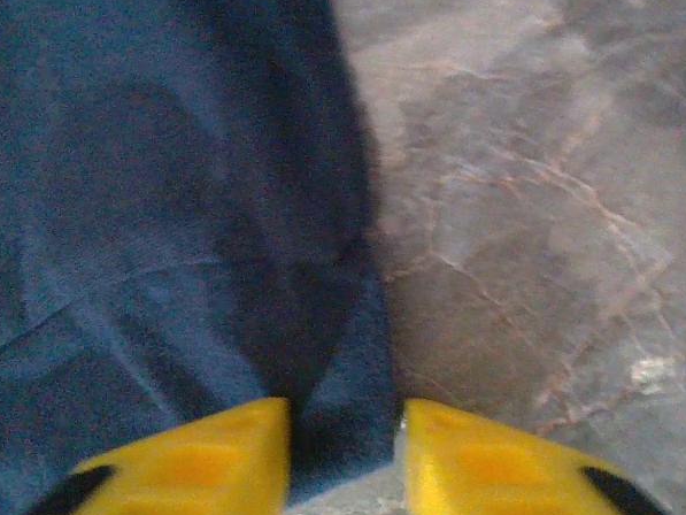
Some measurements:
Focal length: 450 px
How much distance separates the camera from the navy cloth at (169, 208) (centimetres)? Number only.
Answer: 8.9
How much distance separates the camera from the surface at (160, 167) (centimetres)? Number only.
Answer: 8.9
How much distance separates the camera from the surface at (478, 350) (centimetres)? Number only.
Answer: 8.6
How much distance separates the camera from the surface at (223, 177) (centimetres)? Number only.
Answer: 8.6
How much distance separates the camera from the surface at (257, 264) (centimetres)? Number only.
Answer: 8.7
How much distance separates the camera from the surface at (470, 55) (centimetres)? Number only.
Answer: 7.3
